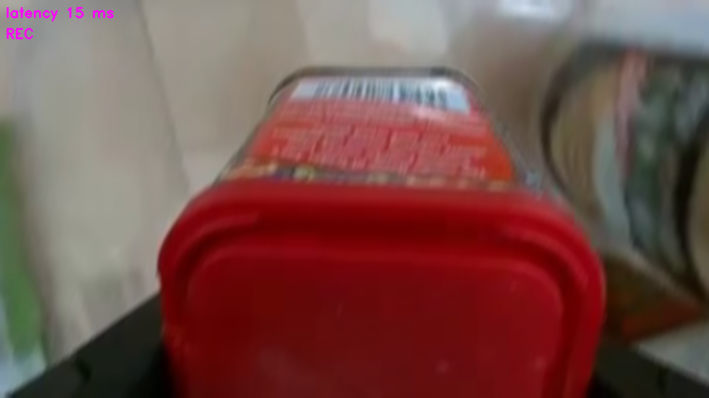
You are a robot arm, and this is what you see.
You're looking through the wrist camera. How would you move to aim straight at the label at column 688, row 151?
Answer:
56 millimetres right; 25 millimetres up
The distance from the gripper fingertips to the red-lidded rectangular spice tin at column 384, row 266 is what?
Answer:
about 45 millimetres
